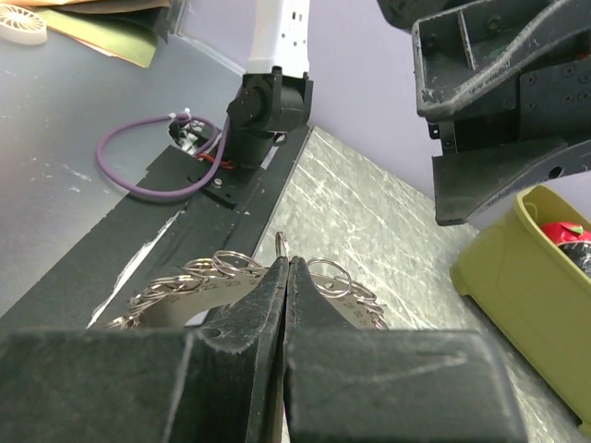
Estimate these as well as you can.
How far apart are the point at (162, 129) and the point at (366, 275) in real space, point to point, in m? I'd say 0.348 m.
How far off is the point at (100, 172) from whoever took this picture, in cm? I'd say 39.7 cm.
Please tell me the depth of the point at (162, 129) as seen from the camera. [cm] About 49.4 cm from the camera.
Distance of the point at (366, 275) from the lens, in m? Approximately 0.518 m.
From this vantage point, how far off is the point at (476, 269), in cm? The depth is 57.6 cm.
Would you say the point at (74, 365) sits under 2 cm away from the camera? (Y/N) N
